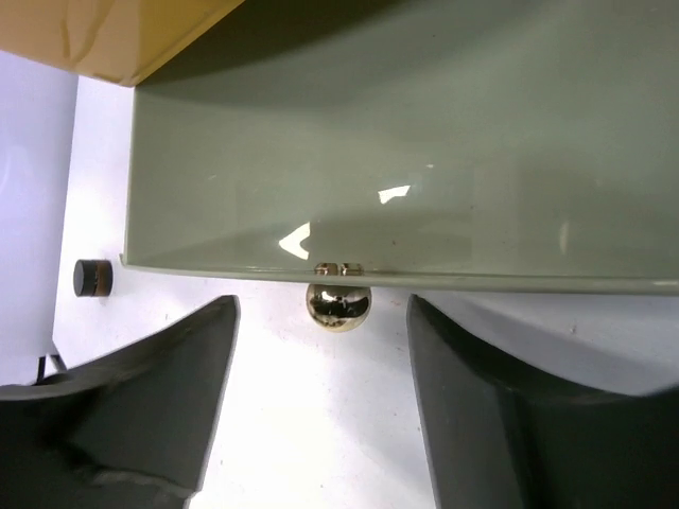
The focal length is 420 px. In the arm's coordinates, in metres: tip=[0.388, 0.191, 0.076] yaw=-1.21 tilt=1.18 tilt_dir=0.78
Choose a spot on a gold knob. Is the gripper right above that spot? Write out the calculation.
Gold knob: pixel (340, 302)
Where the gripper would land: (322, 307)
Gap right in the picture ≈ 0.011 m
Gap up in the picture ≈ 0.002 m
Picture right, in the arm's axes = (cos(yaw), sin(yaw)) = (cos(-1.21), sin(-1.21)) = (0.353, -0.936)
Picture up, in the arm's axes = (-sin(yaw), cos(yaw)) = (0.936, 0.353)
Move = gap right · picture right + gap up · picture up = 0.011 · (0.353, -0.936) + 0.002 · (0.936, 0.353) = (0.006, -0.010) m
New position = tip + move = (0.388, 0.191) + (0.006, -0.010) = (0.394, 0.181) m
Length of the move = √(0.006² + (-0.010)²) = 0.012 m
Lined up (within 0.02 m)? 0.012 < 0.02, so yes
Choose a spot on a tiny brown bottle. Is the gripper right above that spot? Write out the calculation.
Tiny brown bottle: pixel (94, 278)
Where the gripper would land: (322, 307)
Gap right in the picture ≈ -0.442 m
Gap up in the picture ≈ 0.036 m
Picture right, in the arm's axes = (cos(yaw), sin(yaw)) = (cos(-1.21), sin(-1.21)) = (0.353, -0.936)
Picture up, in the arm's axes = (-sin(yaw), cos(yaw)) = (0.936, 0.353)
Move = gap right · picture right + gap up · picture up = -0.442 · (0.353, -0.936) + 0.036 · (0.936, 0.353) = (-0.122, 0.426) m
New position = tip + move = (0.388, 0.191) + (-0.122, 0.426) = (0.266, 0.617) m
Length of the move = √((-0.122)² + 0.426²) = 0.443 m
Lined up (within 0.02 m)? 0.443 ≥ 0.02, so no
